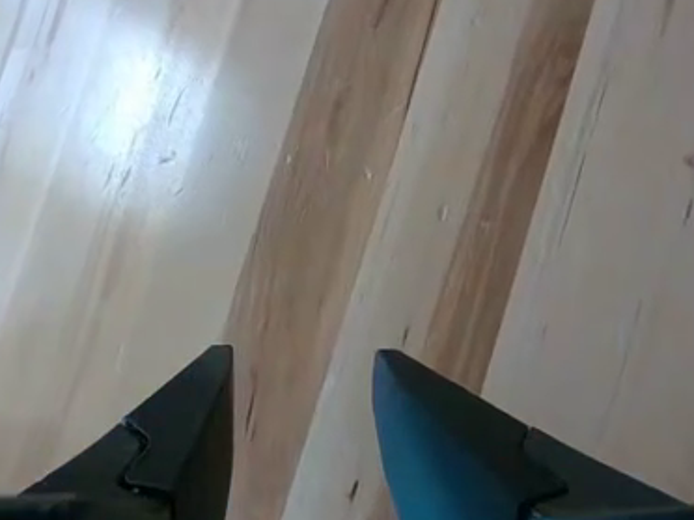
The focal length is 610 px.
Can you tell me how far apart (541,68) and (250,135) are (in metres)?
0.111

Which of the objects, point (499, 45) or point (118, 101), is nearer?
point (499, 45)

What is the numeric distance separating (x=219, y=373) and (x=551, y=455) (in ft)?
0.152

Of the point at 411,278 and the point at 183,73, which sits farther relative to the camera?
the point at 183,73

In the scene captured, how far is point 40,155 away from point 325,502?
0.826 ft

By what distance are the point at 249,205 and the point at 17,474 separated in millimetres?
171

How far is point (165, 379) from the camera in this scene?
23.7cm

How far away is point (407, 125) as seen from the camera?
0.212 meters

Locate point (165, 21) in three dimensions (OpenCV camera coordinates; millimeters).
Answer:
(-91, -119, 293)

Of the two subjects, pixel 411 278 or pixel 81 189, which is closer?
pixel 411 278

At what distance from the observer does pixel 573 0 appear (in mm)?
194

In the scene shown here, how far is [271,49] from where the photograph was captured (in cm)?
25.1

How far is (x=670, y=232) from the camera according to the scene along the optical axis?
0.167m

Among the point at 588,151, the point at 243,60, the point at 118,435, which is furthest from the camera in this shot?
the point at 243,60

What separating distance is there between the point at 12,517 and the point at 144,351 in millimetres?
228

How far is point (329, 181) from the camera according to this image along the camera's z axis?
0.730 feet

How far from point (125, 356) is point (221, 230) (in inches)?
2.79

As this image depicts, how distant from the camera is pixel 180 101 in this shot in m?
0.274

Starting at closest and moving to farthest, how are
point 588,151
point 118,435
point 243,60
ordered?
point 118,435 → point 588,151 → point 243,60

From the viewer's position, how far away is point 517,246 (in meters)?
0.185

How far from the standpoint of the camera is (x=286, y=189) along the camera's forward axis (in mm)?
231

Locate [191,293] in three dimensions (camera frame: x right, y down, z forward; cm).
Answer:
(-6.5, 1.4, 24.3)

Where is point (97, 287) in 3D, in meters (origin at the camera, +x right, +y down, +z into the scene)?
(-0.118, 0.013, 0.272)
